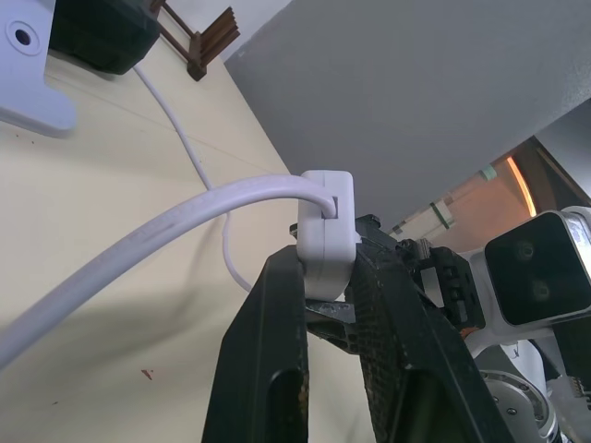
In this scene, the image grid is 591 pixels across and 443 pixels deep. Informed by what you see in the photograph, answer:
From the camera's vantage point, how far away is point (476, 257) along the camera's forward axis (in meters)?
0.177

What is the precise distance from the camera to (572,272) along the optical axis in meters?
0.137

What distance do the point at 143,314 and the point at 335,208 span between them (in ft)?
0.509

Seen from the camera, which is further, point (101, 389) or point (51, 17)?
point (51, 17)

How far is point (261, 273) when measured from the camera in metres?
0.082

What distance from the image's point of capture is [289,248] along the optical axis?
95 mm

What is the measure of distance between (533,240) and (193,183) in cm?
27.5

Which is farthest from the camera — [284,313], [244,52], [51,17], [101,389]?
[244,52]

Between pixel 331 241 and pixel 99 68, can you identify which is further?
pixel 99 68

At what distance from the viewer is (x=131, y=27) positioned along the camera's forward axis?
0.904 feet

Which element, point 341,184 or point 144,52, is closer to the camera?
point 341,184

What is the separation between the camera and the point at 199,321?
0.237m

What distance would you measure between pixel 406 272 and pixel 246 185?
3.9 cm

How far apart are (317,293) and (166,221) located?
5.5 centimetres

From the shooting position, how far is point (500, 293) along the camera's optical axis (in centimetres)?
16.4

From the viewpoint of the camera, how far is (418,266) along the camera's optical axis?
0.170m

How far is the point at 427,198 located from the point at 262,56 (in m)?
0.511

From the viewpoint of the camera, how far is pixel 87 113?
0.867 ft

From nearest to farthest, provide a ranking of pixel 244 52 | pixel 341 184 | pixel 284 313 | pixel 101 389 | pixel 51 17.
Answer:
pixel 284 313, pixel 341 184, pixel 101 389, pixel 51 17, pixel 244 52

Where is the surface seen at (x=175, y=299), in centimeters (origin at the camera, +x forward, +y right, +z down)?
(23.0, -7.6, 4.9)

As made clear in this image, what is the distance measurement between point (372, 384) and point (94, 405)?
135 mm

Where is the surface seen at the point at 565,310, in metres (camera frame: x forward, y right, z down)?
(0.138, 0.104, 0.034)

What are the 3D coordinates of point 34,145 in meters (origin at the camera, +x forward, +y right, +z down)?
(0.207, -0.150, -0.045)
